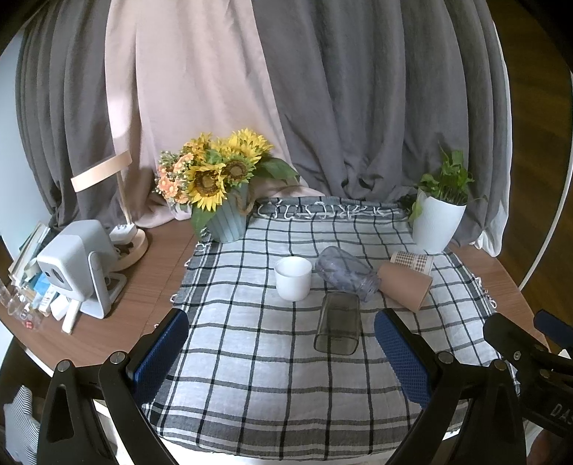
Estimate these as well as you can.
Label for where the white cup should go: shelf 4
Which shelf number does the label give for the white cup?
The label says the white cup should go on shelf 4.
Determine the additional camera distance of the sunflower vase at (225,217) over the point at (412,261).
~11.1 cm.
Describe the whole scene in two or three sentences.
A wooden table stands in front of grey and pale pink curtains, partly covered by a white cloth with dark checks. Flowers, a potted plant, a lamp and a few small items are arranged on it. Dark gripper parts reach in from the lower corners.
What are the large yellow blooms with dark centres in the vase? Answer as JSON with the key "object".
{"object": "sunflowers"}
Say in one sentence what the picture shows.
The picture shows a robot gripper's view of a table laid with a checked cloth, small objects, flowers and a potted plant.
